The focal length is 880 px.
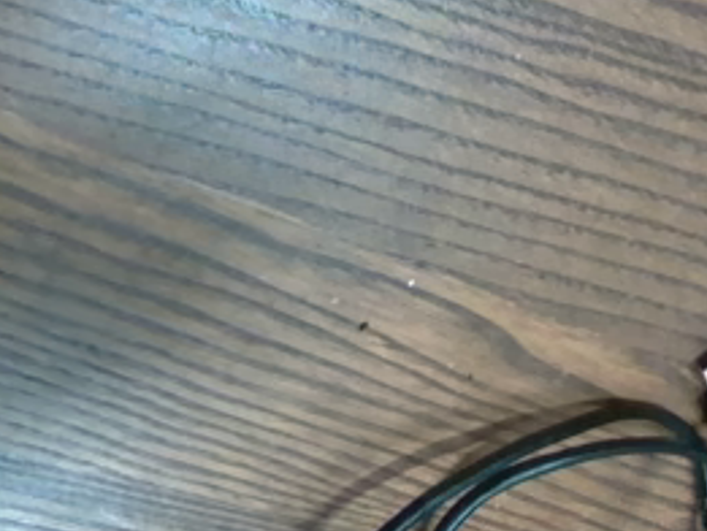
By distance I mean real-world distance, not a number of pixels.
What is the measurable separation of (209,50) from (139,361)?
0.071 metres

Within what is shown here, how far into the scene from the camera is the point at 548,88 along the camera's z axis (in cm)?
21.2

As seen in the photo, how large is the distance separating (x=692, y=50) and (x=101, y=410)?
16.7 centimetres

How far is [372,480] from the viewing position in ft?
0.755

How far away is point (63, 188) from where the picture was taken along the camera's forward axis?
17.9 cm

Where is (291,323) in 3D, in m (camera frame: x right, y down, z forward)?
(-0.015, 0.014, 0.208)

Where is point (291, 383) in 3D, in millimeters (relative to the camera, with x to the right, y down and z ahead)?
(-15, 28, 213)

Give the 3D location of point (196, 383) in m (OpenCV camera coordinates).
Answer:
(-0.037, 0.027, 0.204)

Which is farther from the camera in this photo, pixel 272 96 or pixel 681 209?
pixel 681 209

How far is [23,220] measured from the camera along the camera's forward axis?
0.178 meters

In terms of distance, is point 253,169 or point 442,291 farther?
point 442,291

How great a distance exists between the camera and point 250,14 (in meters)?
0.182

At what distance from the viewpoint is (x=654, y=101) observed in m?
0.224

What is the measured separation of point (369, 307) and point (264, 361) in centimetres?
2.9

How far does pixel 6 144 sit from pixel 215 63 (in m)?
0.046

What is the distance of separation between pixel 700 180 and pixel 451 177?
0.072 metres

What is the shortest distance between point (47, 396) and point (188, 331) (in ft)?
0.113

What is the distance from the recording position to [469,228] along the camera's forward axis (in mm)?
217

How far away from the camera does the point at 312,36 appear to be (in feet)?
0.617

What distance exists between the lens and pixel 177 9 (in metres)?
0.176

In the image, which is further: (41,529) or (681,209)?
(681,209)
